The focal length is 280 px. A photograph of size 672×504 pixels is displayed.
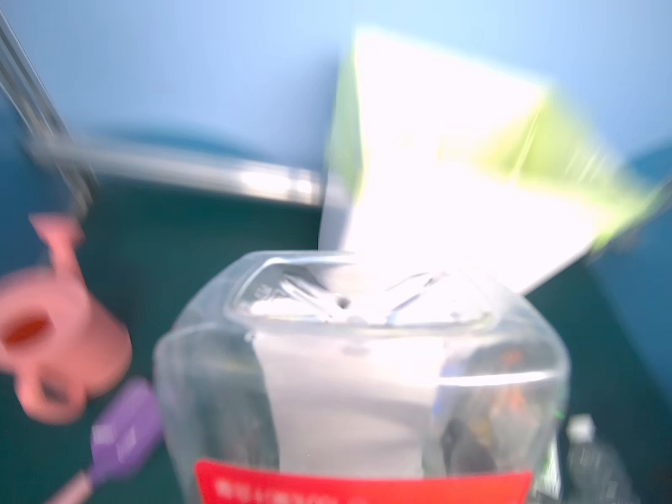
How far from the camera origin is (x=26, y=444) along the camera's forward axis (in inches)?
12.75

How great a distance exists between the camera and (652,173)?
0.574m

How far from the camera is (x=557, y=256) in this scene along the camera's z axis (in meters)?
0.296

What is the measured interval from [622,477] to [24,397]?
0.832 meters

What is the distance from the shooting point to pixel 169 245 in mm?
514

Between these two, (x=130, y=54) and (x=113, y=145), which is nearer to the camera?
(x=130, y=54)

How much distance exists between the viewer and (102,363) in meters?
0.341

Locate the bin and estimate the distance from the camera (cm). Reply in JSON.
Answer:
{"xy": [449, 196], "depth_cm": 23.6}

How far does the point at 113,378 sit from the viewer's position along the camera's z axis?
0.368m

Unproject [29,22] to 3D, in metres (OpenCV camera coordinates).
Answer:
(-0.382, -0.266, 0.390)

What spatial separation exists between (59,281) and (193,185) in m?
0.239

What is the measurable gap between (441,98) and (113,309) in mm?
545

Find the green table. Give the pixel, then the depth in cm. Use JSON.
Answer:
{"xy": [217, 235], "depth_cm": 54.5}

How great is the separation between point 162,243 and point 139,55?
0.851 ft

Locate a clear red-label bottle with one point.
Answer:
(362,371)

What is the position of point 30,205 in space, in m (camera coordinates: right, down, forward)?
(-0.470, -0.066, 0.457)

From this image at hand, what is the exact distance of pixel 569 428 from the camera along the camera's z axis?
456 millimetres

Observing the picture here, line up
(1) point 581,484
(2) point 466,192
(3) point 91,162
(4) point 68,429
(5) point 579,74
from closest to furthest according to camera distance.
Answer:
(2) point 466,192 → (4) point 68,429 → (1) point 581,484 → (5) point 579,74 → (3) point 91,162

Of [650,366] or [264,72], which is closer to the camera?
[264,72]

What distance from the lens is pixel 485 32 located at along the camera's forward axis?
0.398 metres
